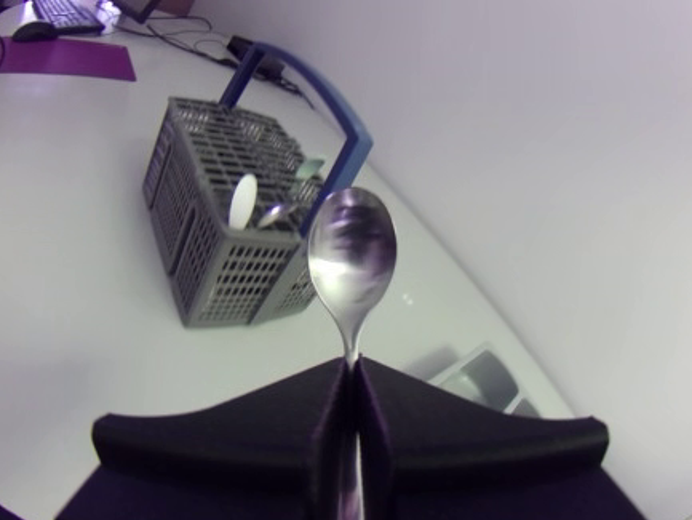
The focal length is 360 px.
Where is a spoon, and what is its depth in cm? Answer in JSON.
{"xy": [350, 240], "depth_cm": 11.5}
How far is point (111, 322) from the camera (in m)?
0.250
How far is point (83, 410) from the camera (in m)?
0.189
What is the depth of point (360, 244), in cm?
11.5
